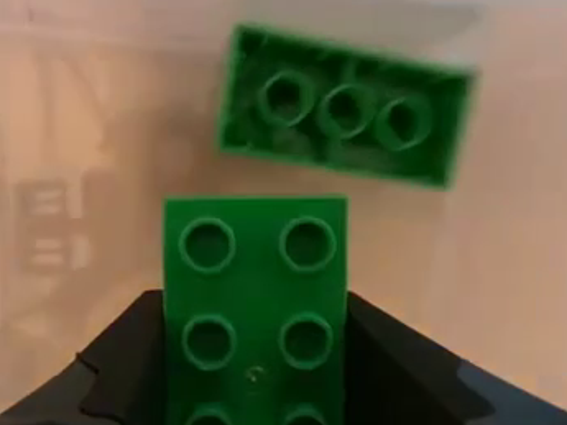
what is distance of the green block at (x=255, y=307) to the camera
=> 9.2 centimetres
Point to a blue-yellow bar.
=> no blue-yellow bar visible
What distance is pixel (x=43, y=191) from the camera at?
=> 15.8 centimetres
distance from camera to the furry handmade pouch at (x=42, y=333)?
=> not in frame
